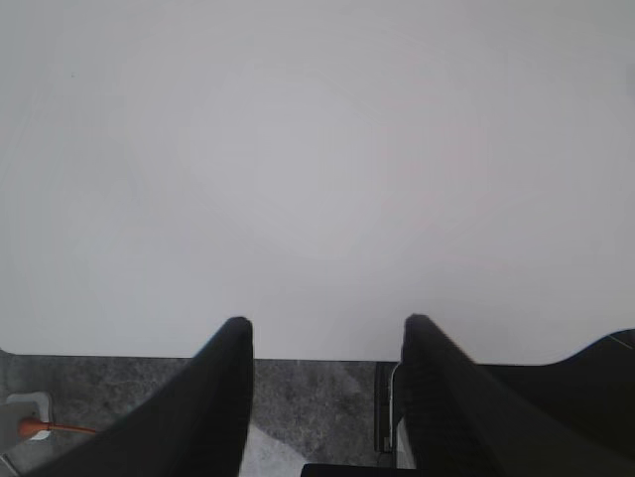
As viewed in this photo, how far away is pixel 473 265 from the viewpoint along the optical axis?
1.048 feet

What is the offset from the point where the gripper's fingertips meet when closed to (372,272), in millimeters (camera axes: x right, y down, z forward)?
(33, -2, 205)

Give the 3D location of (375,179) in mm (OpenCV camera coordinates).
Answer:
(38, -29, 328)

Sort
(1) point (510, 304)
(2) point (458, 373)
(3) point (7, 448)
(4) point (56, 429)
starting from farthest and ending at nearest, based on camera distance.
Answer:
(4) point (56, 429), (3) point (7, 448), (1) point (510, 304), (2) point (458, 373)

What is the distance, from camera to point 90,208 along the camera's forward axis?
1.133 feet

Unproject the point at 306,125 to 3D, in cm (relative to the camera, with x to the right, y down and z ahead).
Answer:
(-0.9, -6.6, 33.4)

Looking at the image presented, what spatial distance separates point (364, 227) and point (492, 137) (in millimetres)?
102

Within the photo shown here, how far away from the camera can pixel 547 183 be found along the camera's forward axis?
0.32 m

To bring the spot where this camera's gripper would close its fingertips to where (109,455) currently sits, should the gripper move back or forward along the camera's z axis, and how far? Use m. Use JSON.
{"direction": "back", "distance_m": 0.055}

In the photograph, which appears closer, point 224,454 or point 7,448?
point 224,454

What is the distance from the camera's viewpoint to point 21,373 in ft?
3.85

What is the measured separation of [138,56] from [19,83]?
0.296ft

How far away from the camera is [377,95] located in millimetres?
331

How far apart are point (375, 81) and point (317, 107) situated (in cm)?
4.2

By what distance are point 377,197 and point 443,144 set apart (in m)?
0.06

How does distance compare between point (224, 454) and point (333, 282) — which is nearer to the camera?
point (224, 454)

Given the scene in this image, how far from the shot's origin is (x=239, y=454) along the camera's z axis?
10.5 cm

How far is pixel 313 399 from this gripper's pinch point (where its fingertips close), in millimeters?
1052

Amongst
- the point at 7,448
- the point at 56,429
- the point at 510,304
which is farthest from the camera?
the point at 56,429

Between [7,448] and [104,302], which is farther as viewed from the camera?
[7,448]

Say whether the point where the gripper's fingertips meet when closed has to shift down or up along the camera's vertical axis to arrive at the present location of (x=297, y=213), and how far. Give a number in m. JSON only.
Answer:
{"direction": "up", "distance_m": 0.042}

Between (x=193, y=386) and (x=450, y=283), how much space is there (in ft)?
0.85

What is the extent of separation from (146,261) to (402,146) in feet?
0.63

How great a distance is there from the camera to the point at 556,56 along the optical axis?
32.1 cm

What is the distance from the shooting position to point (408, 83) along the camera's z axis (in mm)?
329

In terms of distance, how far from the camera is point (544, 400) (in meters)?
0.33

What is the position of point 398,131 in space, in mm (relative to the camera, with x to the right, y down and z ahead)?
(54, -61, 328)
